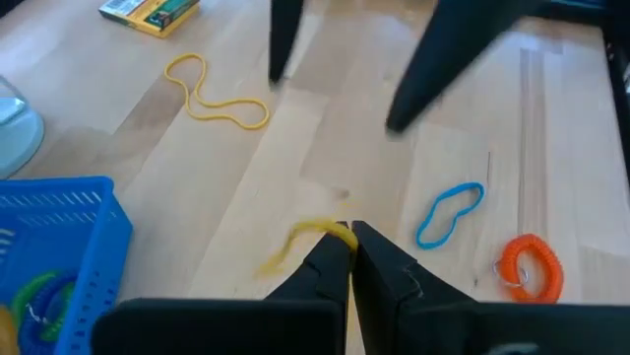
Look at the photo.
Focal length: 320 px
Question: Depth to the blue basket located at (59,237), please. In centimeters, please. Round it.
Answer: 25

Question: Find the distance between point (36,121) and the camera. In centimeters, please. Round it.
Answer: 31

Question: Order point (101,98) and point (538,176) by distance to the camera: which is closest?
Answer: point (538,176)

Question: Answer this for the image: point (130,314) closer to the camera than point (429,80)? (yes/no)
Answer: Yes.

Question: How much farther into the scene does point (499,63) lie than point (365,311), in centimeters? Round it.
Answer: 27

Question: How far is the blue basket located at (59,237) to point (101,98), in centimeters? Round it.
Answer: 15

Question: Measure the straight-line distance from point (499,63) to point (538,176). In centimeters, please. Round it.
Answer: 15

